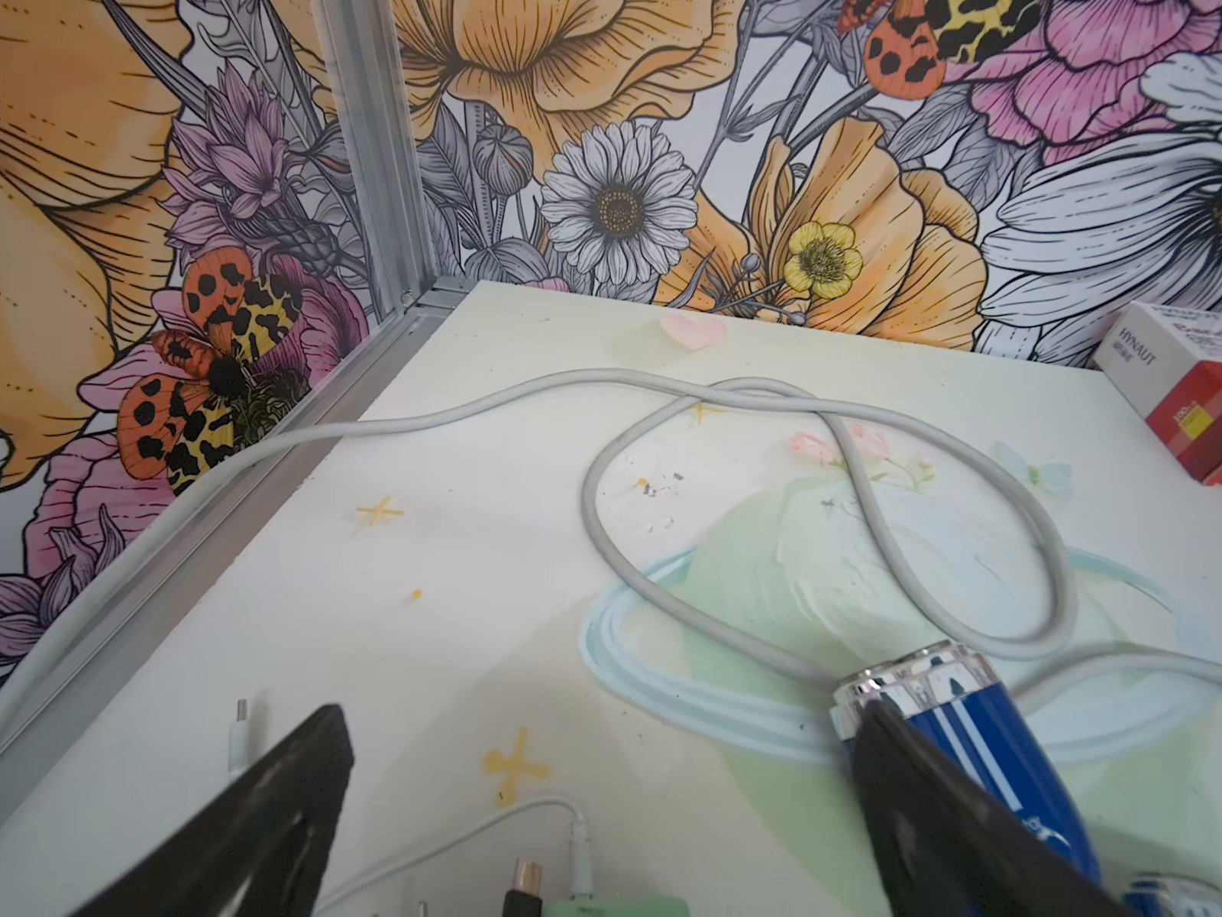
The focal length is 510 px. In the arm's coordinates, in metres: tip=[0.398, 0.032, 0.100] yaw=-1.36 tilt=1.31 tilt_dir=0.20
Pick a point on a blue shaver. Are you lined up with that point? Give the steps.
Blue shaver: at (942, 689)
Where the gripper would land if it went straight down: (597, 863)
Gap right in the image ~ 0.107 m
Gap up in the image ~ 0.035 m
Image right, in the arm's axes = (cos(yaw), sin(yaw)) = (cos(-1.36), sin(-1.36)) = (0.209, -0.978)
Image up, in the arm's axes = (-sin(yaw), cos(yaw)) = (0.978, 0.209)
Move = gap right * image right + gap up * image up = 0.107 * (0.209, -0.978) + 0.035 * (0.978, 0.209) = (0.057, -0.097) m
New position = tip + move = (0.398, 0.032) + (0.057, -0.097) = (0.455, -0.065) m
Length of the move = sqrt(0.057**2 + (-0.097)**2) = 0.113 m
Lined up (within 0.02 m)? 0.113 >= 0.02, so no
